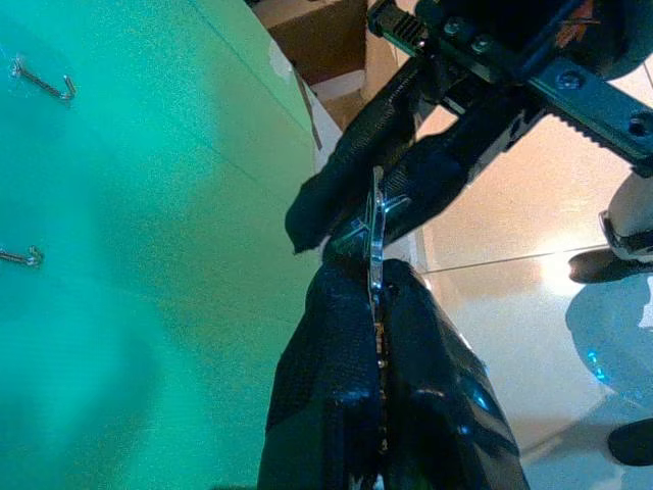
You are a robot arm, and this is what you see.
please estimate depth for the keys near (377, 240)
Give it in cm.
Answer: It's about 8.3 centimeters away.
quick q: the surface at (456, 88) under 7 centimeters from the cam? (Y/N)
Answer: N.
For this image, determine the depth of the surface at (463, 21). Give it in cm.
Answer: Looks like 12.9 centimeters.
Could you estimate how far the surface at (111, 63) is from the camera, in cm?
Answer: Estimated at 25.8 centimeters.
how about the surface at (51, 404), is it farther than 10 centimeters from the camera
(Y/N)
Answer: Y.
